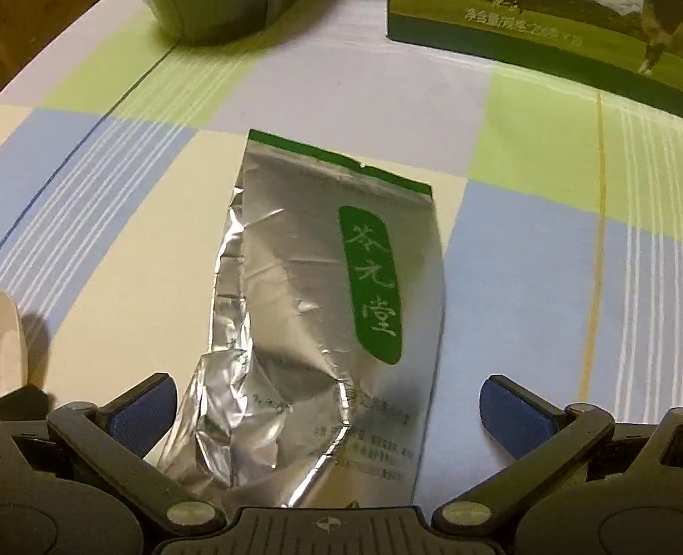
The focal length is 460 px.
Guess how far the spot at pixel (x=494, y=449) is from the lens. I need it in centimetres. Leave out the unit.
Answer:
15.2
Judge whether the spot at pixel (x=665, y=273) lies more than 10 cm away from the camera. True or false?
Answer:
true
Could you work out the distance between the spot at pixel (x=471, y=120) and the spot at pixel (x=367, y=101) in centimetres? Leave out the unit.
Answer:
5.8
From this vantage point, how far off is the spot at pixel (x=471, y=120) in centimetres? Leave out the unit.
Answer:
23.6
Can you tell how far the spot at pixel (x=367, y=101) is from the camera in centimetres? Leave out the unit.
Answer:
24.6
